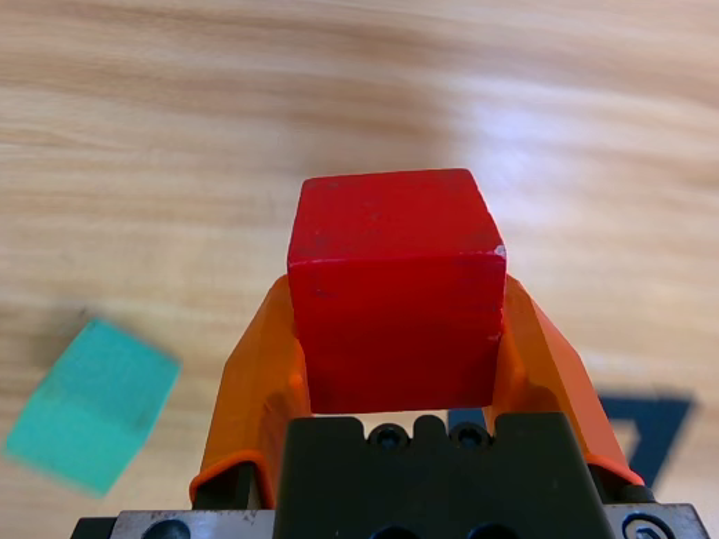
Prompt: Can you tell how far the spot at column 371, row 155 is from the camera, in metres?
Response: 0.176 metres

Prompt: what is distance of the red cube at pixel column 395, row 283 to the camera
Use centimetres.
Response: 10.5 centimetres

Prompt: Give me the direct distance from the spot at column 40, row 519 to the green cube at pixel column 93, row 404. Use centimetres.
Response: 13.7 centimetres

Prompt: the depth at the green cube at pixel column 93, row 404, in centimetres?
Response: 18.5 centimetres

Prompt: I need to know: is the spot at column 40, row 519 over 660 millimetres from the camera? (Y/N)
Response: N

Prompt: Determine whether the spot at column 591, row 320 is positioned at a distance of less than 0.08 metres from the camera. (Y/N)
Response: N

